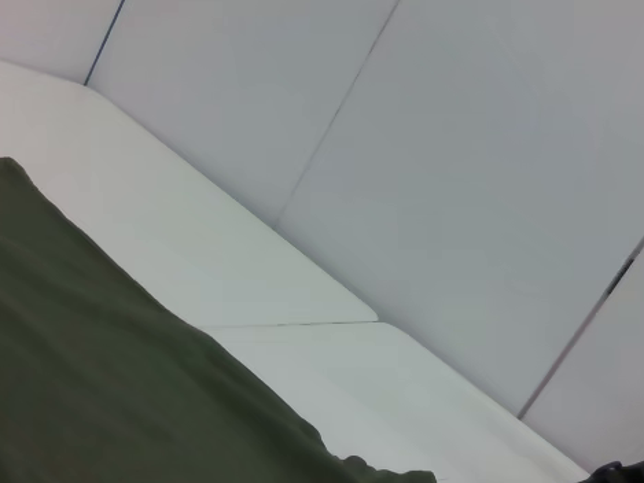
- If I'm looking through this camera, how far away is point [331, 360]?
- approx. 29.1 in
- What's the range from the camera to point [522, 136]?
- approx. 34.1 in
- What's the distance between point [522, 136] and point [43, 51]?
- approx. 24.6 in
